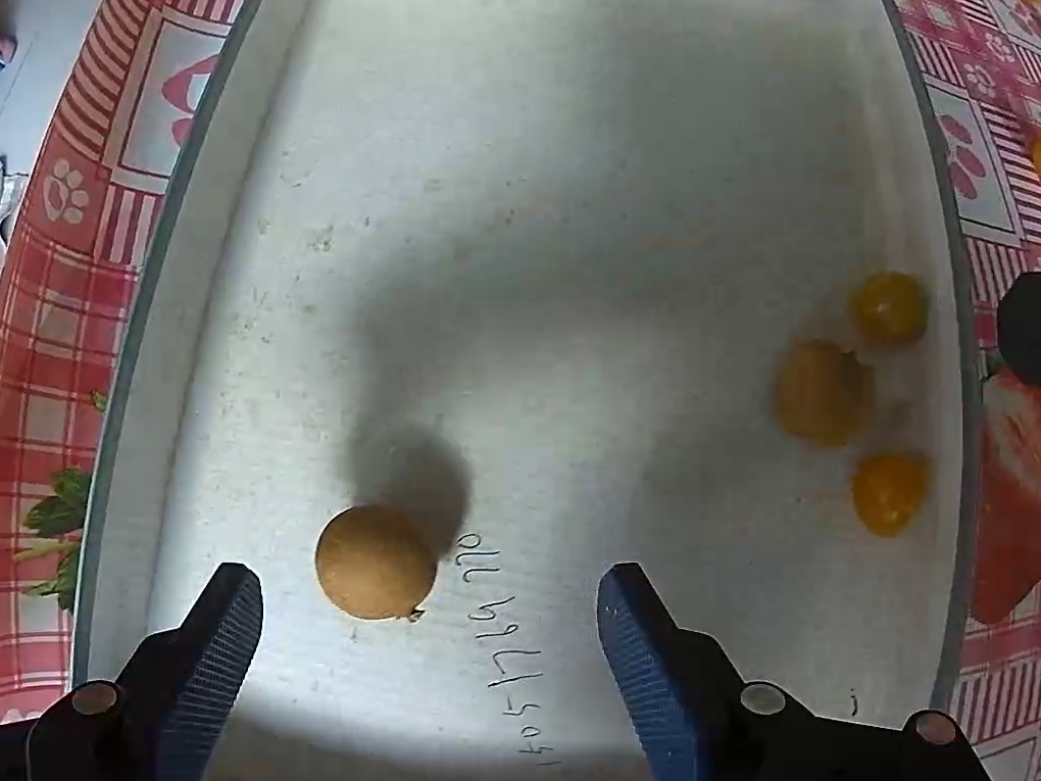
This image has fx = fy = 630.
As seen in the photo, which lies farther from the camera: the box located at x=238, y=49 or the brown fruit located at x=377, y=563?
The box.
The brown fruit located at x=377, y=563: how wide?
2.7 cm.
